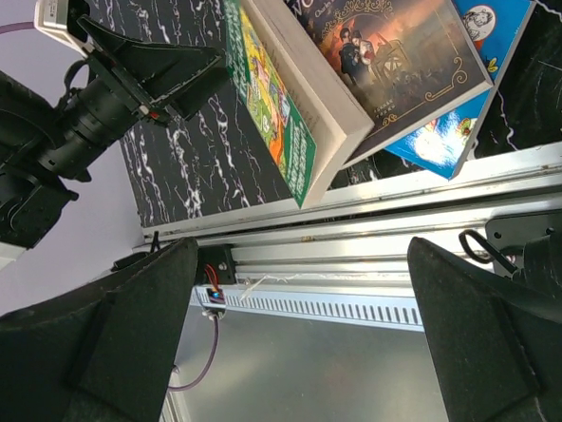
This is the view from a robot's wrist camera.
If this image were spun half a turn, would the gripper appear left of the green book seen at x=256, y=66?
yes
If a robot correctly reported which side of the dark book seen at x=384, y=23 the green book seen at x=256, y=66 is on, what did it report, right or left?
left
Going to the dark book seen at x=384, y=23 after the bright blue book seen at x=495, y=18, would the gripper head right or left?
left
